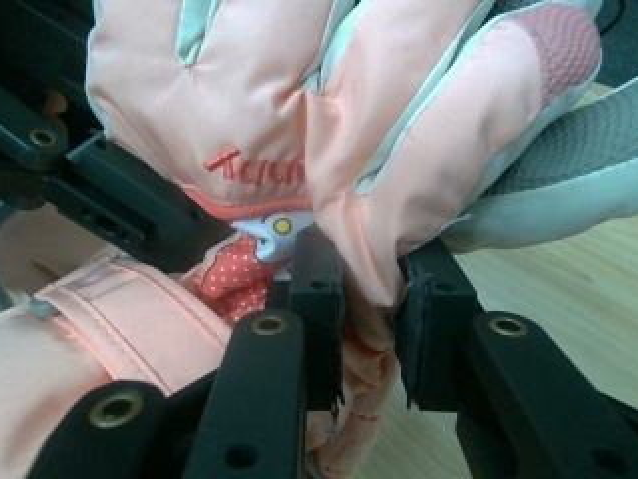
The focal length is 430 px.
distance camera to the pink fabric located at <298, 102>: 8 cm
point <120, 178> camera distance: 9 cm
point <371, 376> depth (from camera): 10 cm
